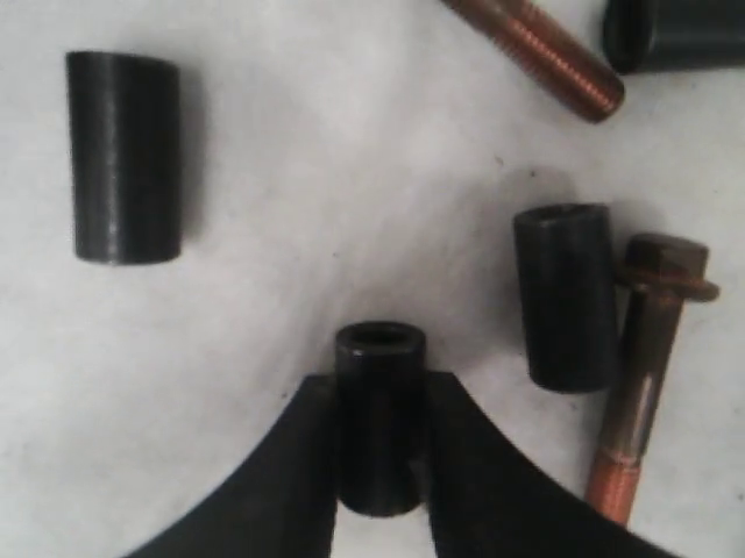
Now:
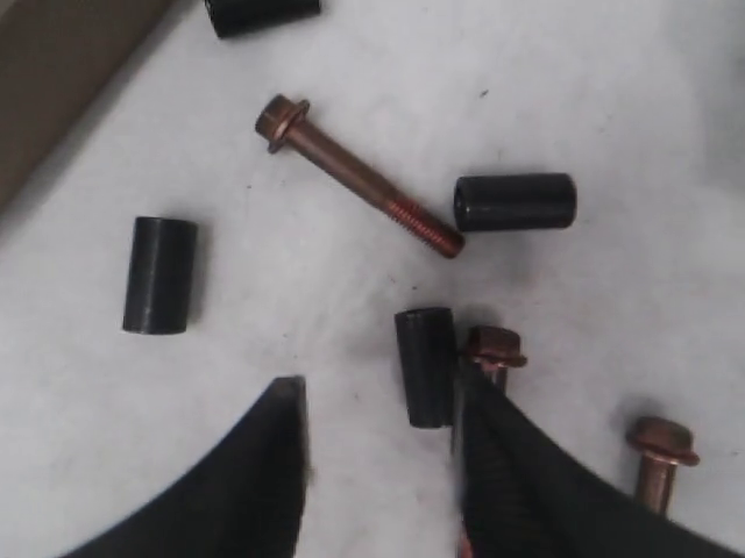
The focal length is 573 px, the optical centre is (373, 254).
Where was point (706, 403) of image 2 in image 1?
out of view
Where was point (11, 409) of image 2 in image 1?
out of view
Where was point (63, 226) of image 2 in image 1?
out of view
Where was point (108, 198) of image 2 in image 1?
[21, 33]
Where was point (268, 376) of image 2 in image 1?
[312, 315]
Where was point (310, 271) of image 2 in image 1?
[370, 152]
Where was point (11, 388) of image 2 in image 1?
out of view
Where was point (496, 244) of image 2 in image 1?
[664, 98]
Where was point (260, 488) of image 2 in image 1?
on the gripper
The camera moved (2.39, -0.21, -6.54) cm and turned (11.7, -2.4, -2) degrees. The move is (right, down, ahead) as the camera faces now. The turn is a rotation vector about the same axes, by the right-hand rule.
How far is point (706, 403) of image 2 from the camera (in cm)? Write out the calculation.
Match in image 1: out of view, so can't triangulate
Depth by eye: about 18.5 cm
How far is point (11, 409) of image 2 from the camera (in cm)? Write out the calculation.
Match in image 1: out of view, so can't triangulate
Depth by eye: about 17.4 cm
